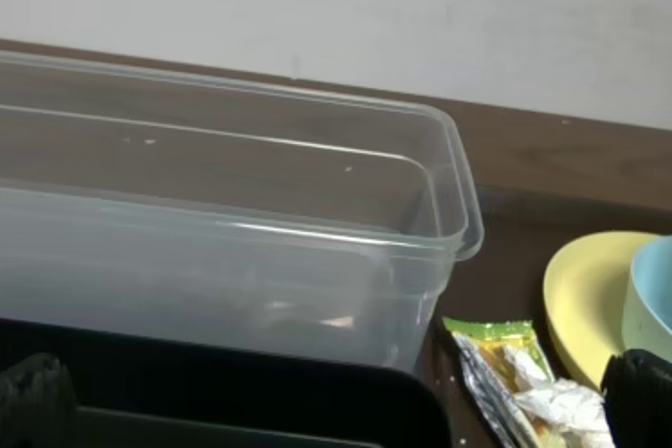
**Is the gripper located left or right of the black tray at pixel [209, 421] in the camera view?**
Right.

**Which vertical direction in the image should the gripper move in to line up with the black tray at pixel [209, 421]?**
Down.

